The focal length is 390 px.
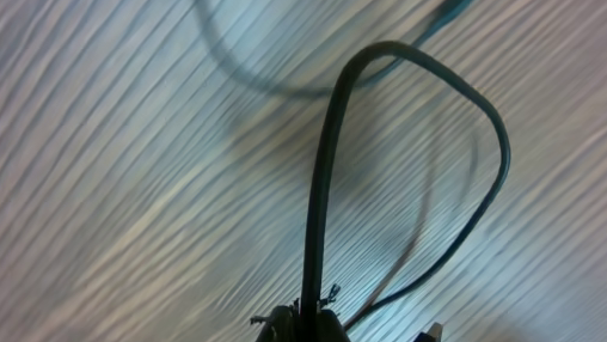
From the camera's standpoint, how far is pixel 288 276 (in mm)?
257

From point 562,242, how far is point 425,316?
0.11 m

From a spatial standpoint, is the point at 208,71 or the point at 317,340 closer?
the point at 317,340

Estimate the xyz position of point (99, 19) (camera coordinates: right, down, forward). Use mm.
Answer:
(-110, -81, 213)

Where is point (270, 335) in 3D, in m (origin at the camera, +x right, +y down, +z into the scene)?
(-0.006, 0.032, 0.074)

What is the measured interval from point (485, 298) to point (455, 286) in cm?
2.6

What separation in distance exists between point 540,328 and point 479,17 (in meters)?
0.23

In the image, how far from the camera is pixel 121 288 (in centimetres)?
25.1

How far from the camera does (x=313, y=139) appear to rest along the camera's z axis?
23.6 centimetres

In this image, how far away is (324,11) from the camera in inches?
8.63

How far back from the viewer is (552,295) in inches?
10.77

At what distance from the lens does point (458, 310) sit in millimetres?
271

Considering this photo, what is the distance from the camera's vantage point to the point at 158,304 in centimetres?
25.5

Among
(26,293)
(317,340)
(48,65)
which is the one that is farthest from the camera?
(26,293)

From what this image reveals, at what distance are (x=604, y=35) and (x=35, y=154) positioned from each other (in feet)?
1.14

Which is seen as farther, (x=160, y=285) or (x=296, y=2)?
(x=160, y=285)

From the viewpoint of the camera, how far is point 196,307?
0.26m

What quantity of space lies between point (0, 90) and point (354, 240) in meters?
0.22

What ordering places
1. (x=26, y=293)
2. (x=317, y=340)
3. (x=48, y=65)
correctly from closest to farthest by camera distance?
1. (x=317, y=340)
2. (x=48, y=65)
3. (x=26, y=293)

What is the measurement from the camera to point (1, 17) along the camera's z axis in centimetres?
21.0

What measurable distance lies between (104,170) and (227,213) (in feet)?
0.25

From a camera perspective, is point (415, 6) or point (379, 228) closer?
point (415, 6)

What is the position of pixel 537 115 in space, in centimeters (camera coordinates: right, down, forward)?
(14.7, -3.5, 24.0)
